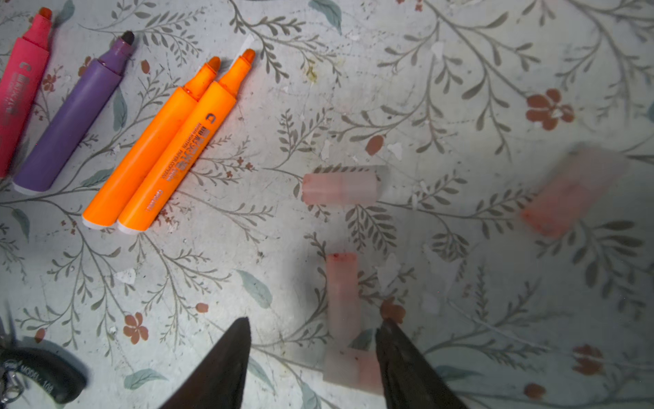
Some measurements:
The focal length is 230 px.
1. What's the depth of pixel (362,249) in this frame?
About 121 millimeters.
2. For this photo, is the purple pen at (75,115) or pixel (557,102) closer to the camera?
Pixel (557,102).
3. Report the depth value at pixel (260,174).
About 131 millimeters.
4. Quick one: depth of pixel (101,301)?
About 142 millimeters.
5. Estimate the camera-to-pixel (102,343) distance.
About 140 millimeters.
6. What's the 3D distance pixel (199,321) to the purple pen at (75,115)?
About 147 millimeters.
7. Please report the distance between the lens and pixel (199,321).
About 132 millimeters.
